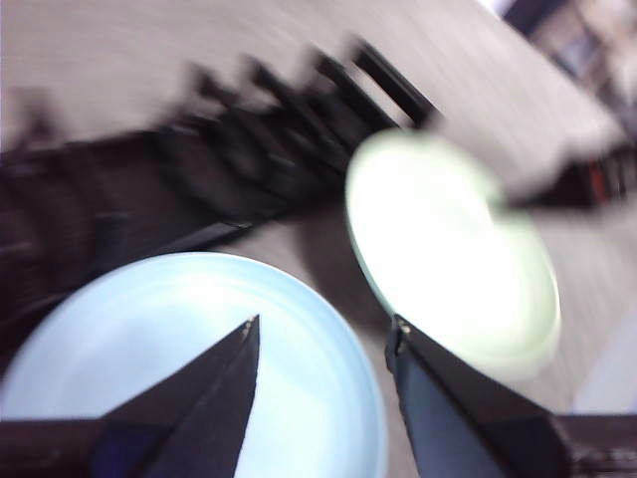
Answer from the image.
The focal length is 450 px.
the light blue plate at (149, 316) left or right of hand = left
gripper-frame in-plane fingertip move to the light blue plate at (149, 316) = left: 4 in and down: 3 in
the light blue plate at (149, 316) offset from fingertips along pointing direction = 5 in
